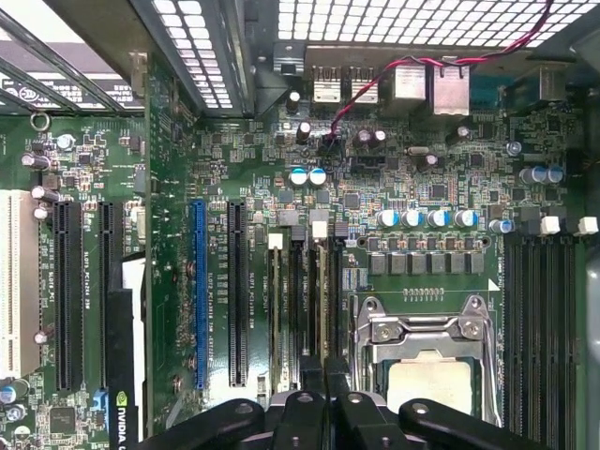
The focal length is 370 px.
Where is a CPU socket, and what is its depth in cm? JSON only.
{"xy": [427, 374], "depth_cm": 18.6}
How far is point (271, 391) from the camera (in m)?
0.181
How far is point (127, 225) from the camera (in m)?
0.184
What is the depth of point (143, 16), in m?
0.096
